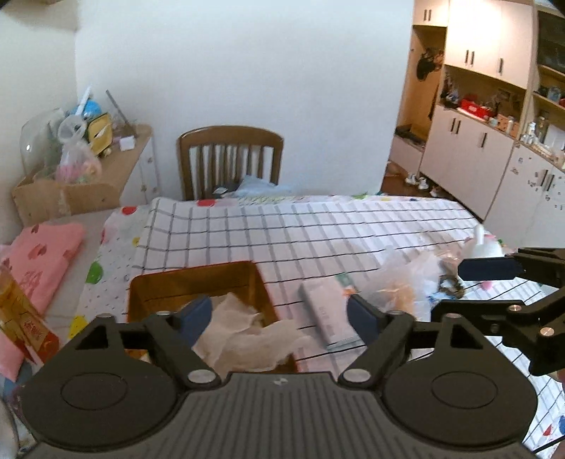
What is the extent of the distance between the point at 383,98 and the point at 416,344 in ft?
4.846

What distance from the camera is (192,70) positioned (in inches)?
36.31

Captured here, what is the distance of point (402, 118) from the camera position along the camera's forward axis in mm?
2880

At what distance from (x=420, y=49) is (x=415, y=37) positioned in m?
0.171

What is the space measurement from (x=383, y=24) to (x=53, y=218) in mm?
1585

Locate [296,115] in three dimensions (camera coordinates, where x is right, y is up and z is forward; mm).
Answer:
(80, 576, 1180)

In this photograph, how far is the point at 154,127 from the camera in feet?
3.352

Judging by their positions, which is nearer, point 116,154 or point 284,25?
point 116,154

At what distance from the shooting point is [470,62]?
1.575 meters

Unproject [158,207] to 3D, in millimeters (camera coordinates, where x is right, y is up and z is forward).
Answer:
(-257, 60, 515)

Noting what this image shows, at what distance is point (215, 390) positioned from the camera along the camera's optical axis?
0.173 feet

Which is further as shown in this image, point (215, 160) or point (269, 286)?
point (215, 160)

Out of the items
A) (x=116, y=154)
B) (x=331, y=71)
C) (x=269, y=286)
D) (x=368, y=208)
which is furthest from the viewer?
(x=331, y=71)

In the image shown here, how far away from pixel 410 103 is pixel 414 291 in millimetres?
3234

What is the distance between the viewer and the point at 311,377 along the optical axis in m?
0.059

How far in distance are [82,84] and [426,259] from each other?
1.401 metres

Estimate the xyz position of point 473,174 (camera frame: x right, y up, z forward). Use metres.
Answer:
(1.793, 0.565, 1.927)

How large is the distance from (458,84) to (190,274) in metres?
3.100

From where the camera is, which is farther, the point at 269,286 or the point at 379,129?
the point at 379,129

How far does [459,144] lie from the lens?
200.2 centimetres

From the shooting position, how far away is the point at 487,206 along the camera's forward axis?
1817mm

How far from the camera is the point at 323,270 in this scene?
46.1 centimetres

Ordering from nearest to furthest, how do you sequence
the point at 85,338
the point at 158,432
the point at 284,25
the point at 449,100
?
1. the point at 158,432
2. the point at 85,338
3. the point at 284,25
4. the point at 449,100
